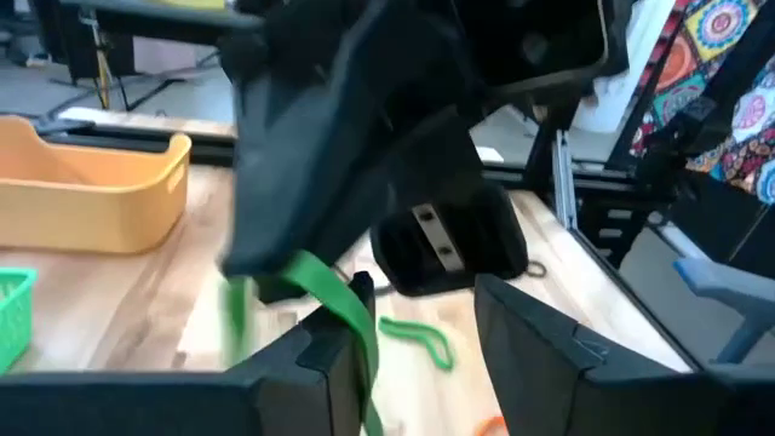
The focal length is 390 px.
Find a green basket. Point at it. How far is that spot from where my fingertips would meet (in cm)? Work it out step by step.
Where the fingertips would meet: at (427, 290), depth ≈ 11.0 cm
Green basket: at (17, 279), depth ≈ 26.2 cm
Ahead = object depth − fingertip depth = 26.2 − 11.0 = 15.2 cm
Right of the fingertips ≈ -26.2 cm
Down from the fingertips ≈ 2.0 cm
Total distance = √(ahead² + right² + down²) = √(15.2² + (-26.2)² + 2.0²) = 30.4 cm
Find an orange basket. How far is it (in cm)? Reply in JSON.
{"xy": [90, 199], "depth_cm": 32.4}
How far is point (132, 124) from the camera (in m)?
0.601
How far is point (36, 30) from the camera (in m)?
3.204
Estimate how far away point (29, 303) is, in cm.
26.5
